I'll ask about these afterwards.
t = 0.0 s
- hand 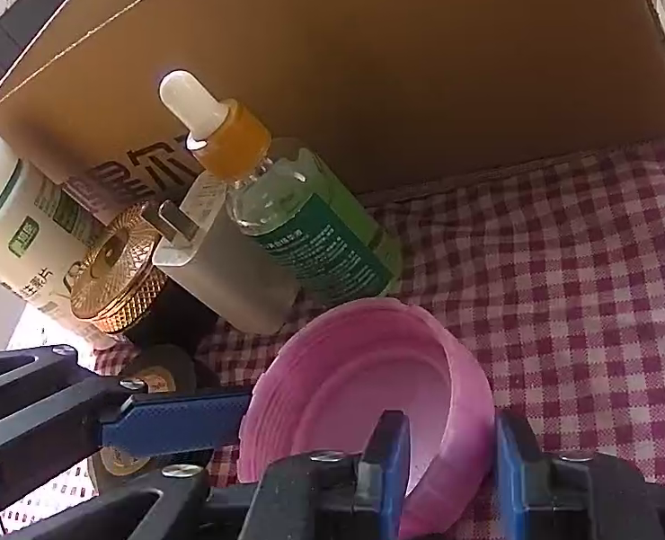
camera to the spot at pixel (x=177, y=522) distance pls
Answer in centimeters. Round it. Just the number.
8
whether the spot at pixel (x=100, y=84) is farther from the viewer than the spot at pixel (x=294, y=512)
Yep
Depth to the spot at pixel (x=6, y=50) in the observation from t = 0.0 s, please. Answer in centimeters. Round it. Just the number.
108
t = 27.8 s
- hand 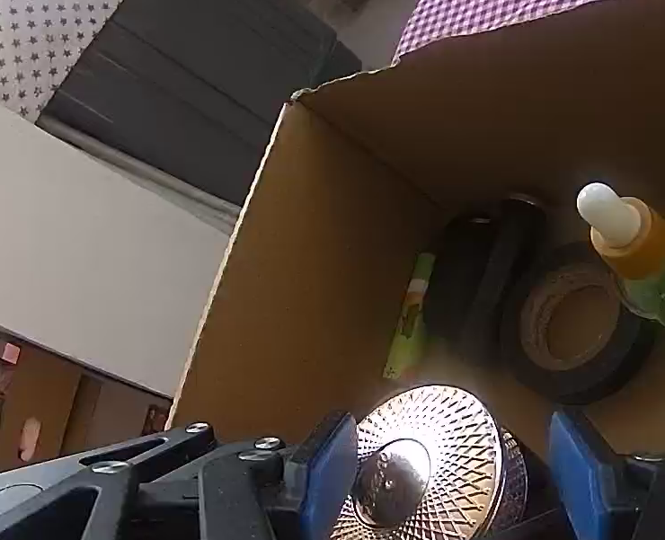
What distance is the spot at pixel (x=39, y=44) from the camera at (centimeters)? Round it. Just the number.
93
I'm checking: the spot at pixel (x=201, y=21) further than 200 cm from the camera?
Nope
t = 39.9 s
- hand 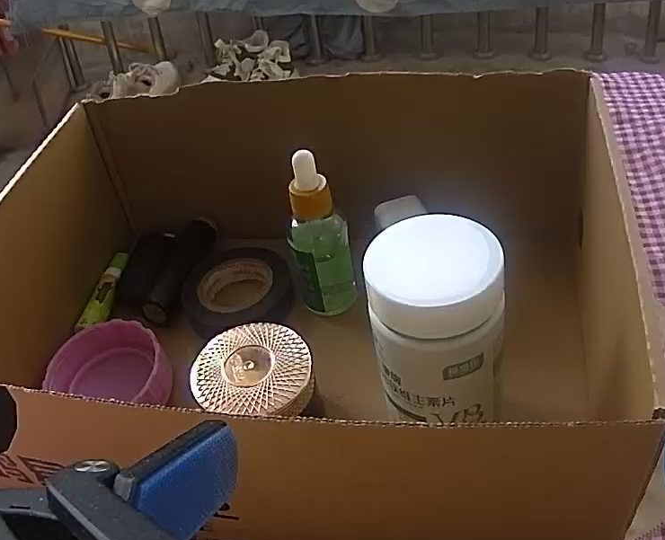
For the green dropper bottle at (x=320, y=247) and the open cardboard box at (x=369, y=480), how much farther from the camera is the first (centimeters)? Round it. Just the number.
13
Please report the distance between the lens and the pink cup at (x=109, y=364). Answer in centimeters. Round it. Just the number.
37
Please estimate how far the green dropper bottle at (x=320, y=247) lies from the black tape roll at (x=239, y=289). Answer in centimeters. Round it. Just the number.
7
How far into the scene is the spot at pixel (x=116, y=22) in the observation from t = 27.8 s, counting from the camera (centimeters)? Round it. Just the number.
100
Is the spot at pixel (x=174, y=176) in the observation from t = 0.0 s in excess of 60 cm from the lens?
Nope
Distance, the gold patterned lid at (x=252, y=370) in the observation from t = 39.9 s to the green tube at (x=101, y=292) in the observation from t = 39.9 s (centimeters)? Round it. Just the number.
16
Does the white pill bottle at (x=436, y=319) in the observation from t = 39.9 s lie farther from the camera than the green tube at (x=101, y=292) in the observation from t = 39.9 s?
Nope
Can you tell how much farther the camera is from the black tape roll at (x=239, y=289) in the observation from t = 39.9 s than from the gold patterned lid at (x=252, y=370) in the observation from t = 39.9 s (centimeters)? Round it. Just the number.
10
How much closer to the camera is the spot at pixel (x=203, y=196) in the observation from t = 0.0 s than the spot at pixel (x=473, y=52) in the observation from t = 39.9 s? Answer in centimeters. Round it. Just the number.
133
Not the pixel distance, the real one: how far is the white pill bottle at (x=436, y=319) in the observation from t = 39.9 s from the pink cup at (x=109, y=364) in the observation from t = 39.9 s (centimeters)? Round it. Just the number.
22
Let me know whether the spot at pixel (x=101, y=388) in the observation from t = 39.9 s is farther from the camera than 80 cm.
Nope
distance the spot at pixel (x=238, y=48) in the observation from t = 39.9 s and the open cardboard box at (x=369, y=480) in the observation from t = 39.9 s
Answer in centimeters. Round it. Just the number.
143
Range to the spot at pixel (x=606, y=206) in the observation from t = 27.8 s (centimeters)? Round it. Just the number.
16
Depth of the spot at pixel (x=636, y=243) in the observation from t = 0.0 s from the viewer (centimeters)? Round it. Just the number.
17
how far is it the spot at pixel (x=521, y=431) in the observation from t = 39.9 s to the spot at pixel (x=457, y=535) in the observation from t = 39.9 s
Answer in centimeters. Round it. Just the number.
7
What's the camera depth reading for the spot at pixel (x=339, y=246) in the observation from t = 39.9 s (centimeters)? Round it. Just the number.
34
